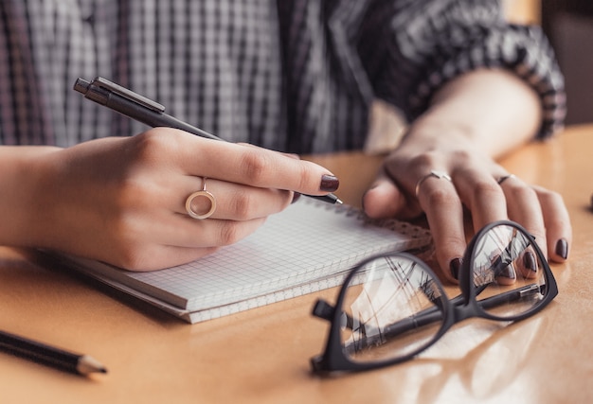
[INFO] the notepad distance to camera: 52.3 centimetres
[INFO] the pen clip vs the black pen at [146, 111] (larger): the black pen
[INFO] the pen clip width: 0.4 centimetres
